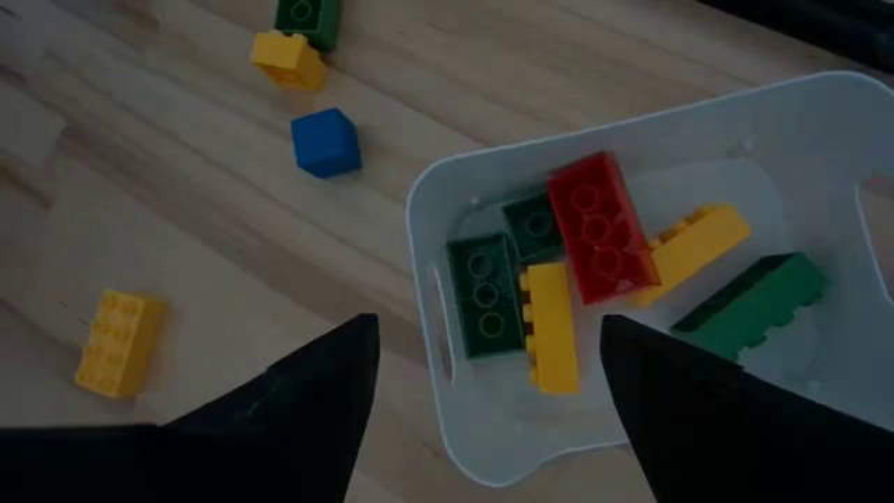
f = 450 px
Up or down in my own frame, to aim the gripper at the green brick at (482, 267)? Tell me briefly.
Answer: It's down in the gripper's frame.
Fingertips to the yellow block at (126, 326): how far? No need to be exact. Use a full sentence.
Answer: The yellow block at (126, 326) lies roughly 280 mm from the fingertips.
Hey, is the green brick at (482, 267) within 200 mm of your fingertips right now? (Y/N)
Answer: Y
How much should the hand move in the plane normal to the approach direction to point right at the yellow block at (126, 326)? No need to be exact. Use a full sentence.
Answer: The gripper should go 217 mm to the left and 87 mm down.
